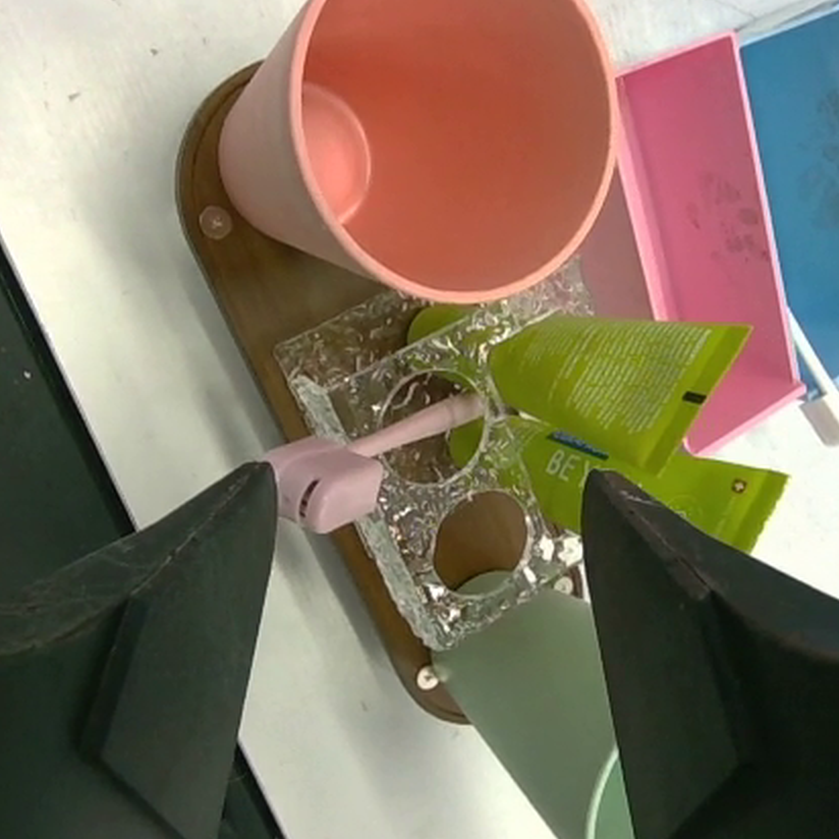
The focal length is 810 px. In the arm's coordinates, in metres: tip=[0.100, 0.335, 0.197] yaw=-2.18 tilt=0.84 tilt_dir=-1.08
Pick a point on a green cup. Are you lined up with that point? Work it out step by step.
Green cup: pixel (524, 677)
Spot straight below the gripper: (210, 366)
Error right in the picture ≈ 0.088 m
Error up in the picture ≈ -0.107 m
Picture right, in the arm's axes = (cos(yaw), sin(yaw)) = (cos(-2.18), sin(-2.18)) = (-0.572, -0.820)
Picture up, in the arm's axes = (-sin(yaw), cos(yaw)) = (0.820, -0.572)
Move = error right · picture right + error up · picture up = 0.088 · (-0.572, -0.820) + (-0.107) · (0.820, -0.572) = (-0.138, -0.011) m
Goal = tip + move = (0.100, 0.335) + (-0.138, -0.011) = (-0.038, 0.324) m
Length of the move = √((-0.138)² + (-0.011)²) = 0.138 m
Lined up (within 0.02 m)? 0.138 ≥ 0.02, so no
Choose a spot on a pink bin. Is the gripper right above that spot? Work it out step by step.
Pink bin: pixel (679, 245)
Spot straight below the gripper: (210, 366)
Error right in the picture ≈ 0.229 m
Error up in the picture ≈ 0.051 m
Picture right, in the arm's axes = (cos(yaw), sin(yaw)) = (cos(-2.18), sin(-2.18)) = (-0.572, -0.820)
Picture up, in the arm's axes = (-sin(yaw), cos(yaw)) = (0.820, -0.572)
Move = error right · picture right + error up · picture up = 0.229 · (-0.572, -0.820) + 0.051 · (0.820, -0.572) = (-0.089, -0.217) m
Goal = tip + move = (0.100, 0.335) + (-0.089, -0.217) = (0.011, 0.118) m
Length of the move = √((-0.089)² + (-0.217)²) = 0.235 m
Lined up (within 0.02 m)? 0.235 ≥ 0.02, so no
